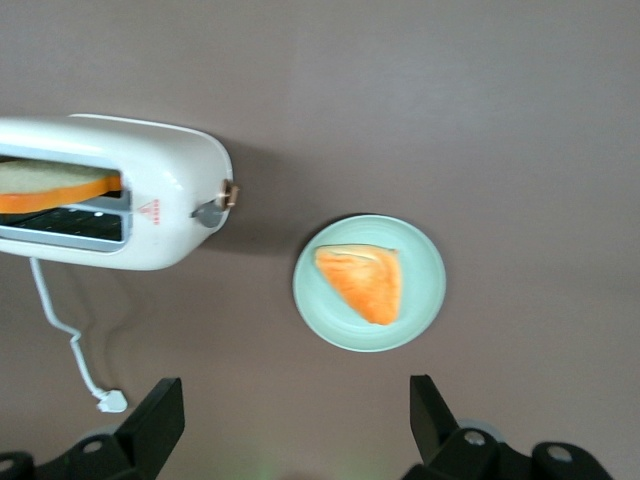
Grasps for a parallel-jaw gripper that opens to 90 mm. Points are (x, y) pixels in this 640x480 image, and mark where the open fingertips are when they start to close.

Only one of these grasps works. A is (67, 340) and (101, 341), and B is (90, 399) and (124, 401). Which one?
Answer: A

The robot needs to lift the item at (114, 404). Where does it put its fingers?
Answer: [[76, 324], [92, 351]]

